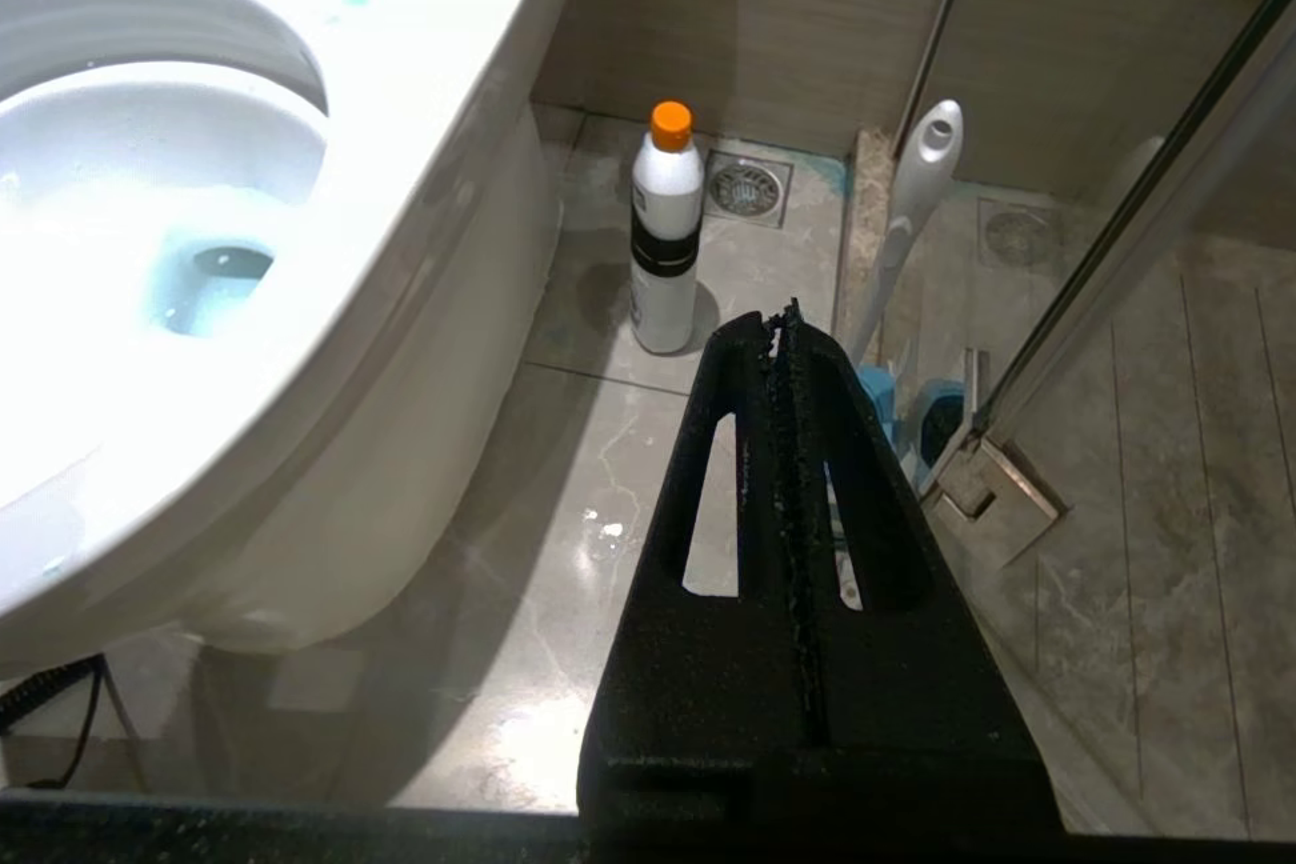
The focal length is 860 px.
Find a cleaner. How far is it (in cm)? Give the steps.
Pixel: (666, 232)
Endpoints: (631, 228), (699, 228)
Apparent span = 699 - 631 = 68 px
True span ≈ 5.6 cm
Depth = focal length * true span / apparent span = 860 * 5.6 / 68 = 70.8 cm
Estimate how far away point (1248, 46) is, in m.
0.26
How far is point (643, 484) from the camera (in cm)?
77.3
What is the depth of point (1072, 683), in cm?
67.5
